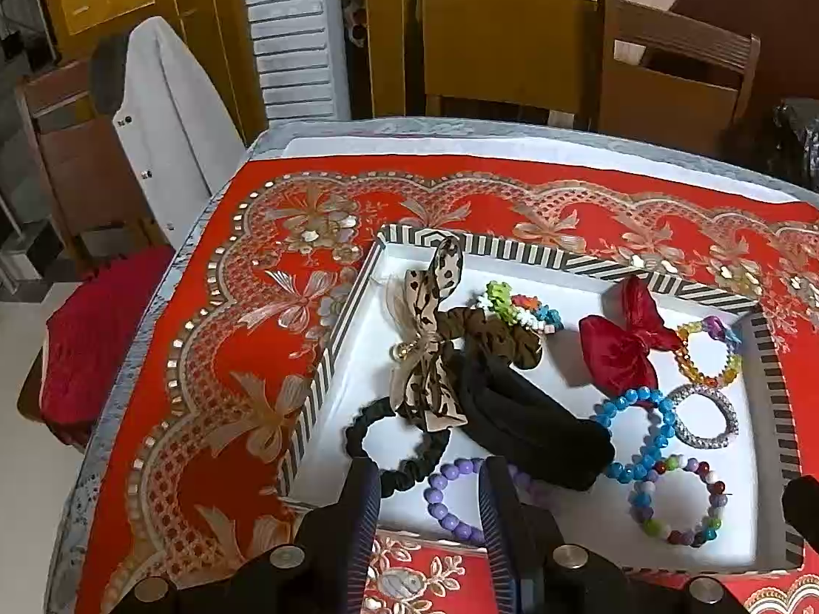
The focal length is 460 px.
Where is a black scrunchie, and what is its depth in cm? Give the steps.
Location: (514, 419)
Edge pixels: (454, 378), (599, 474)
Size in pixels = √((599 - 454)² + (474 - 378)²) = 174 px
True size ≈ 10.2 cm
Distance from the camera = focal length · true size / size in pixels = 460 · 10.2 / 174 = 27.0 cm
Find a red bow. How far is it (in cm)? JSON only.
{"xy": [613, 353], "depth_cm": 29.4}
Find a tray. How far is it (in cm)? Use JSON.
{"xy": [757, 543], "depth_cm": 23.5}
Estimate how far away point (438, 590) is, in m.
0.234
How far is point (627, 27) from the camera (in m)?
0.647
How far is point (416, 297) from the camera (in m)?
0.322
